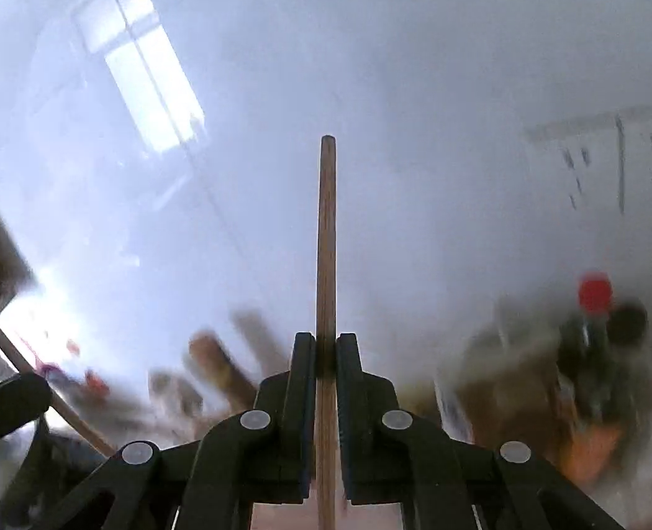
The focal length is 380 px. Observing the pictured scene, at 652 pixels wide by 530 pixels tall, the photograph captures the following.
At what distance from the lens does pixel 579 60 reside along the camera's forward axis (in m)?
0.197

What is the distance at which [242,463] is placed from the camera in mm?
68

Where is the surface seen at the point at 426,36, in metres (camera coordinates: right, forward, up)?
(0.066, 0.212, 0.148)

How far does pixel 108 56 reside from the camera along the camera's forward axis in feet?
0.797

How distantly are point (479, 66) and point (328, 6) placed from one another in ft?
0.353

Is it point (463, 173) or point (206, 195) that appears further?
point (206, 195)

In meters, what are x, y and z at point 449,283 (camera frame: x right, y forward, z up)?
(0.108, 0.324, -0.017)

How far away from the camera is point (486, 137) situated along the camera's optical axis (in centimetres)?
24.6

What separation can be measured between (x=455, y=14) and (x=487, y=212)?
0.493 feet

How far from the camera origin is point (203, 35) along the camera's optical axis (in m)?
0.230

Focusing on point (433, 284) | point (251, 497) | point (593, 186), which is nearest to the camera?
point (251, 497)

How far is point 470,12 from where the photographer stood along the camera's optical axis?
0.197 m

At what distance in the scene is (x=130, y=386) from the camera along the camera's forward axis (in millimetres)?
538

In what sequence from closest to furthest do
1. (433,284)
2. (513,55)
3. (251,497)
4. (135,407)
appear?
(251,497), (513,55), (433,284), (135,407)

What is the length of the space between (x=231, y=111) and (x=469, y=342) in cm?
30.0

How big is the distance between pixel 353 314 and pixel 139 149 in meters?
0.246

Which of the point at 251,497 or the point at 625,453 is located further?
the point at 625,453

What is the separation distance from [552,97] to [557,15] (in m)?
0.060

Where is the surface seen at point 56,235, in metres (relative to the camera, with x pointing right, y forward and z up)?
(-0.316, 0.369, 0.031)

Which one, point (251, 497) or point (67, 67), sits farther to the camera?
point (67, 67)

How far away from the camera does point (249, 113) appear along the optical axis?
0.864 ft

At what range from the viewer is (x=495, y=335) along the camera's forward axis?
34.4 cm

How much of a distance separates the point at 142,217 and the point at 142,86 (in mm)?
127
